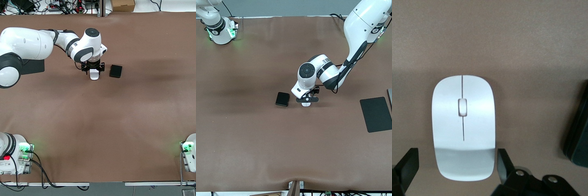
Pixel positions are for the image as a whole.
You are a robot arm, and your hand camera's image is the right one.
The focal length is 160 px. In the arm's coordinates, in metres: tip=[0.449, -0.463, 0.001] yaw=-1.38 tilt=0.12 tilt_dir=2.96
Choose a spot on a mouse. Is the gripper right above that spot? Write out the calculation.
Mouse: at (462, 122)
Spot straight below the gripper: (457, 159)
Gap right in the image ≈ 0.008 m
Gap up in the image ≈ 0.047 m
Image right, in the arm's axes = (cos(yaw), sin(yaw)) = (cos(-1.38), sin(-1.38)) = (0.190, -0.982)
Image up, in the arm's axes = (-sin(yaw), cos(yaw)) = (0.982, 0.190)
Move = gap right * image right + gap up * image up = 0.008 * (0.190, -0.982) + 0.047 * (0.982, 0.190) = (0.048, 0.001) m
Target = tip + move = (0.449, -0.463) + (0.048, 0.001) = (0.497, -0.462) m
Length of the move = sqrt(0.048^2 + 0.001^2) = 0.048 m
Lined up (within 0.02 m)? 0.048 >= 0.02, so no
